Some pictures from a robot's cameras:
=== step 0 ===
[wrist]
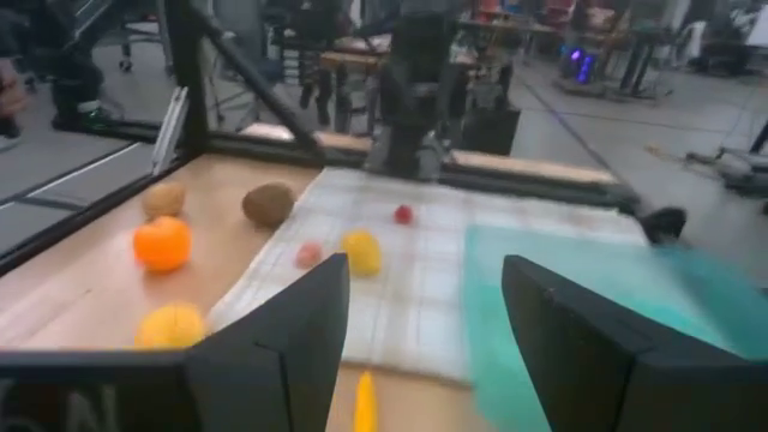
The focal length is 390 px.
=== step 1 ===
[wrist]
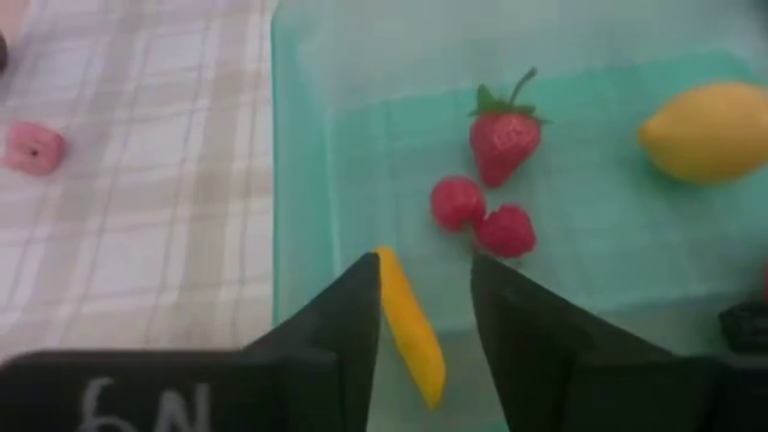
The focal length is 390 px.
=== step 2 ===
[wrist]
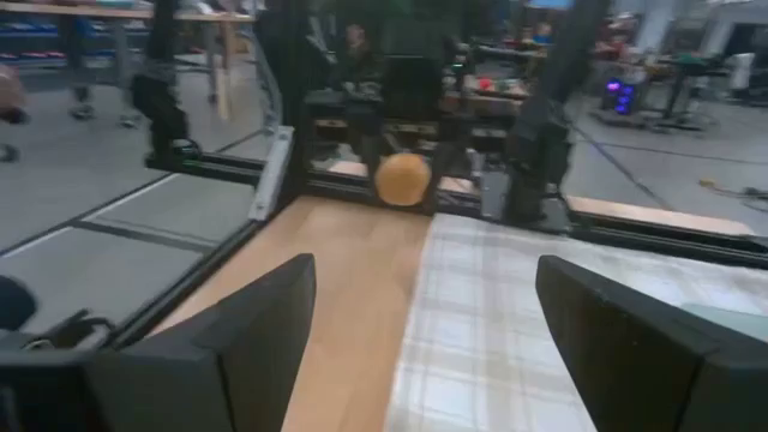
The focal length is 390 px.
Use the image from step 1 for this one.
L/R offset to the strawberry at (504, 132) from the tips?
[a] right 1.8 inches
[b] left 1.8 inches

a

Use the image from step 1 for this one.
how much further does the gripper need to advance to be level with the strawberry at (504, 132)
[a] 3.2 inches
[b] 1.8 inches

a

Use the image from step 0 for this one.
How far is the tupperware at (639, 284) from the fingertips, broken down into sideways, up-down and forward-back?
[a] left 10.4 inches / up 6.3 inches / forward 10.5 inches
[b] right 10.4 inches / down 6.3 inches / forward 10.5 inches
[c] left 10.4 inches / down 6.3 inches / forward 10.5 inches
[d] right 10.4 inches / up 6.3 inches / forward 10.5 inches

b

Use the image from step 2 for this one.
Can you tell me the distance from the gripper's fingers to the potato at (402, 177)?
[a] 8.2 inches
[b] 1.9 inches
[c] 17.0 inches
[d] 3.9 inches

a

